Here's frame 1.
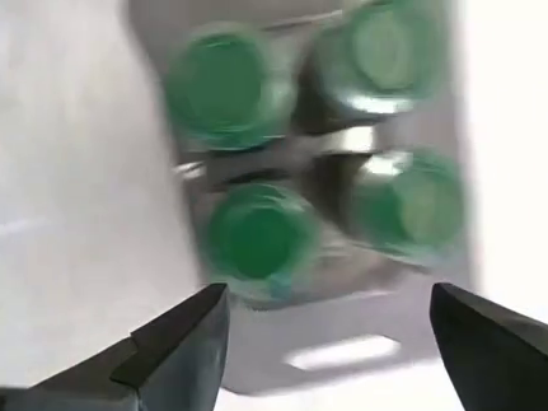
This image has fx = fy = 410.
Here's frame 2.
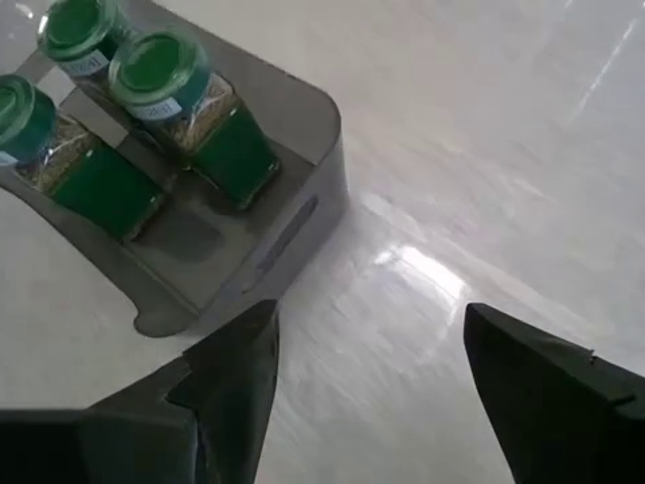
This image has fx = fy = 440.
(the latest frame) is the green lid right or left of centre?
left
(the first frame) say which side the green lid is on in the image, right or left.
right
